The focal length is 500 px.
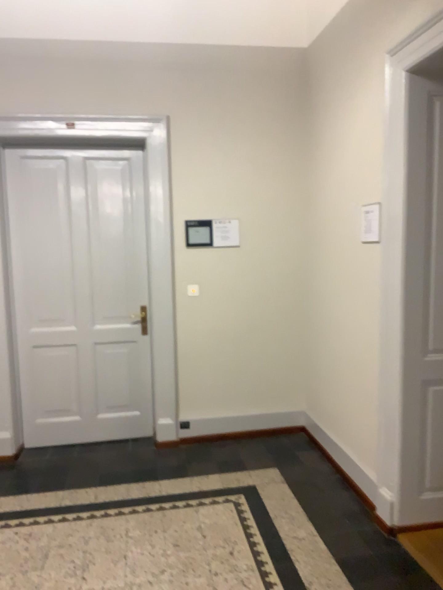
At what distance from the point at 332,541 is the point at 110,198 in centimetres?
276

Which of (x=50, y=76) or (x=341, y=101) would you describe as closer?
(x=341, y=101)

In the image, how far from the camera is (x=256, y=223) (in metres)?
3.85

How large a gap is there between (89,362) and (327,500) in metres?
2.04

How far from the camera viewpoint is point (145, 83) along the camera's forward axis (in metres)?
3.62

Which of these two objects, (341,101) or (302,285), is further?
(302,285)

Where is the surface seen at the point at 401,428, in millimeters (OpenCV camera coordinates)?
(937, 727, 2568)

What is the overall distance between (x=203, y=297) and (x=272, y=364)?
779 millimetres

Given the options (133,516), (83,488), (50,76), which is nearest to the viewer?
(133,516)

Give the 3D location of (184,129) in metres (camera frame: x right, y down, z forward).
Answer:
(-0.27, -1.19, 3.69)

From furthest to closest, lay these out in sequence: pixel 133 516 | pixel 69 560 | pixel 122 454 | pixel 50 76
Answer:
pixel 122 454 > pixel 50 76 > pixel 133 516 > pixel 69 560

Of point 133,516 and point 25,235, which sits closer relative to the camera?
point 133,516

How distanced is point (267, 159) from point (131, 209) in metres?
1.12

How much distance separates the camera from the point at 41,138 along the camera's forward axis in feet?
11.8

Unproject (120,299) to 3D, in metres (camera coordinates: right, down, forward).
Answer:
(-0.79, 0.09, 3.90)

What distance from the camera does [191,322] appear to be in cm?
384

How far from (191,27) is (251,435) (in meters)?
3.05

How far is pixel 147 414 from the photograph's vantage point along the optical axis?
3980 mm

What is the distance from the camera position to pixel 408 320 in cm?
249

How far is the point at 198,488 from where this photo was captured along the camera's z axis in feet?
10.2

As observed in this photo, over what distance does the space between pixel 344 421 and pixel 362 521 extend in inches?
27.3

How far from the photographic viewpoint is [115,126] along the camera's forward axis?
11.8ft

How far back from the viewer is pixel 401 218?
248 cm
